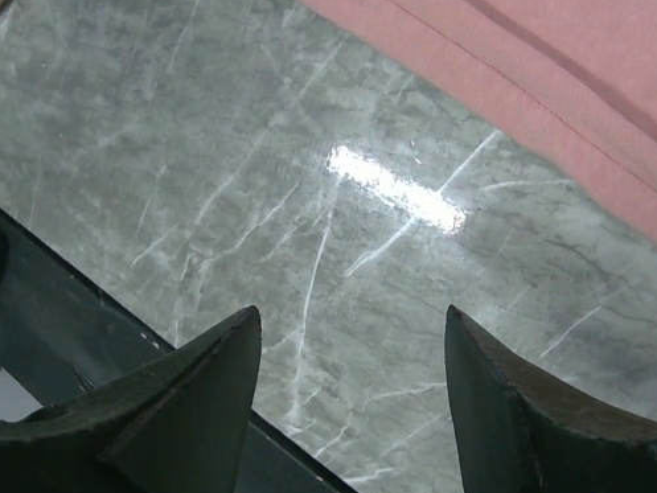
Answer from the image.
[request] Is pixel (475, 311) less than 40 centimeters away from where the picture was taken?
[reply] yep
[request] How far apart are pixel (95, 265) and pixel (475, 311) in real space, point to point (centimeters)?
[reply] 25.3 centimeters
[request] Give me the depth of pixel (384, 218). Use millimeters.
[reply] 230 millimeters
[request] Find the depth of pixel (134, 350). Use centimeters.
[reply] 34.0 centimeters
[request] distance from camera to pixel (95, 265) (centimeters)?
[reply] 35.0 centimeters
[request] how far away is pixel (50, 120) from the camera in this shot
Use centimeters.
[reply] 34.8 centimeters
